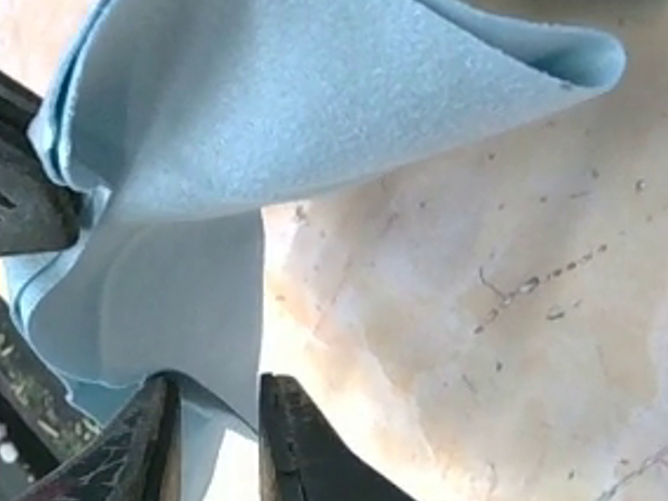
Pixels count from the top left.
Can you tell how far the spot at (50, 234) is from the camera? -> Approximately 116 millimeters.
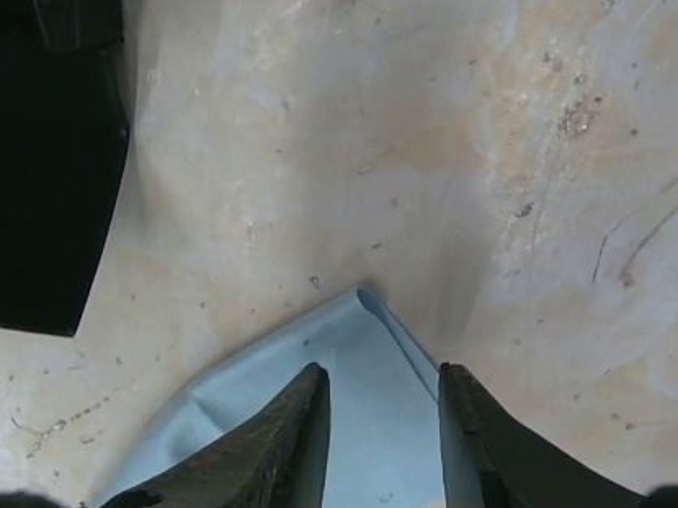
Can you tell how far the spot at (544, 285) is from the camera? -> Approximately 146 millimeters.
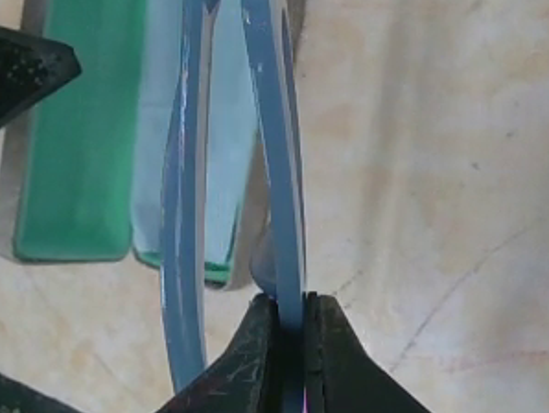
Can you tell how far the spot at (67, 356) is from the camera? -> Approximately 405 millimeters.
